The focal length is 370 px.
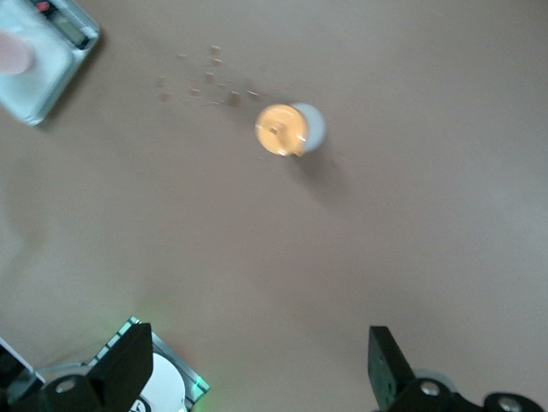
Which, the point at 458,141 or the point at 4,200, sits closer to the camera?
the point at 458,141

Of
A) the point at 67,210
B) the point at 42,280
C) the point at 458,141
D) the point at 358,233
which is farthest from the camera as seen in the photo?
the point at 42,280

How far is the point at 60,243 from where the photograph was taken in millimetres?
684

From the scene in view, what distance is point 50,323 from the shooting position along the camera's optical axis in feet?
2.397

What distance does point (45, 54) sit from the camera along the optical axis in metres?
0.568

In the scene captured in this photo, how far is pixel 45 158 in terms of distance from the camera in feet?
2.135

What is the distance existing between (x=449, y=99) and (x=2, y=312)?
0.891 meters

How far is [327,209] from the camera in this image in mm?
568

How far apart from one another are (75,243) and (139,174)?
0.617 feet

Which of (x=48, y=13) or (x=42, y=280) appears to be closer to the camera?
(x=48, y=13)

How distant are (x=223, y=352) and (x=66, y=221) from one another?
0.366 meters

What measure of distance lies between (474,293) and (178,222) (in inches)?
19.05

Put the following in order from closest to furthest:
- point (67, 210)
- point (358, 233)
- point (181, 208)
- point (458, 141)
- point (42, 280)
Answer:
point (458, 141), point (358, 233), point (181, 208), point (67, 210), point (42, 280)

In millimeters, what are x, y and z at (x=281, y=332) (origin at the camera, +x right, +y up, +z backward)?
(13, -214, -632)

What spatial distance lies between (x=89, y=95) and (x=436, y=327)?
67.1 cm

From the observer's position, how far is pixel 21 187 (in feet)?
2.211

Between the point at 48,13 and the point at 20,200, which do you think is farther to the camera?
the point at 20,200

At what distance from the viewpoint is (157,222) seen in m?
0.634

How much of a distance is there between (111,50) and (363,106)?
402mm

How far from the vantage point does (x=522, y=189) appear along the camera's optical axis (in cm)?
50.3

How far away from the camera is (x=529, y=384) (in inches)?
22.16

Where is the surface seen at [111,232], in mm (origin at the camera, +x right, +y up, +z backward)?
(-285, -47, -657)

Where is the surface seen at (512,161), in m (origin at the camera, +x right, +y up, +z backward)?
(0.332, 0.063, -0.498)
